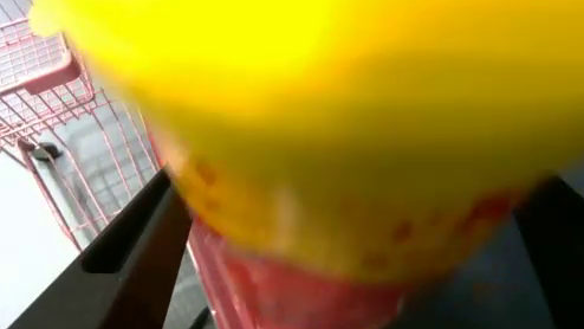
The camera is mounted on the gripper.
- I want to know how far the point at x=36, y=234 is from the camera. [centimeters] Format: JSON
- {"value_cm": 126.0}
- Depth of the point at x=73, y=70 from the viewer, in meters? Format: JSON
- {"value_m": 0.623}
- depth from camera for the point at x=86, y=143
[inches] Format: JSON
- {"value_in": 54.5}
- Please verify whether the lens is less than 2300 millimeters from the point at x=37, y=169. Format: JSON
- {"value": true}
